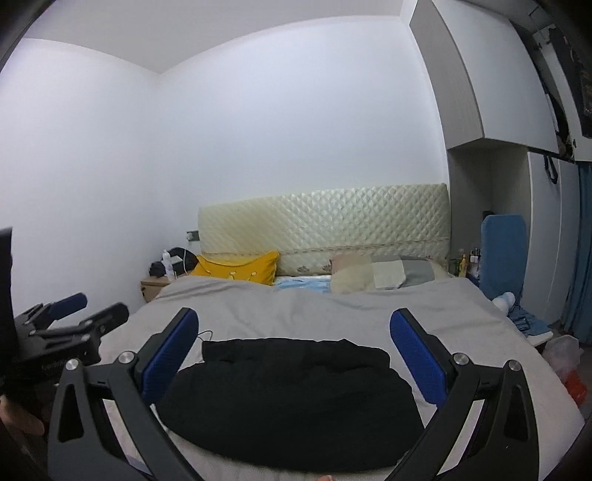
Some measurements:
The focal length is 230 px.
[request] Please tell me the depth of the point at (179, 308) as seen from the camera.
[reply] 3 feet.
[request] In this photo, does the point at (245, 302) lie less than 5.2 feet from the point the shot was taken from? Return a boolean.
[reply] True
[request] how far away is the point at (156, 221) from the camera in this shot
[reply] 6 feet.
[request] depth from camera for the point at (137, 167)
[reply] 5 feet.
[request] What's the 3D distance the point at (431, 346) to the point at (245, 302)?
[reply] 3 feet.
[request] Which one is more in the foreground, the point at (326, 136) or the point at (431, 346)?
[reply] The point at (431, 346).
